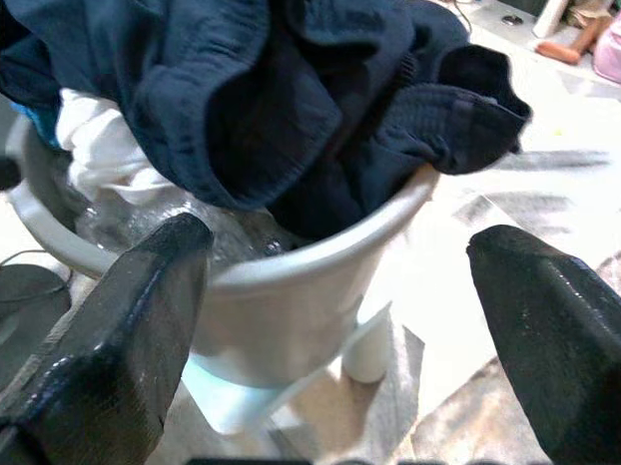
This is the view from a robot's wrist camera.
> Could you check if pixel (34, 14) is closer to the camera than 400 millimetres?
Yes
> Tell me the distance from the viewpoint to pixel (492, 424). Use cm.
Approx. 72.4 centimetres
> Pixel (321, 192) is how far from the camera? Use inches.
Approx. 9.7 inches
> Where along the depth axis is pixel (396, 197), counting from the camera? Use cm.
Approx. 24.7 centimetres
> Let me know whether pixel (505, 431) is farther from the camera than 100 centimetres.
No
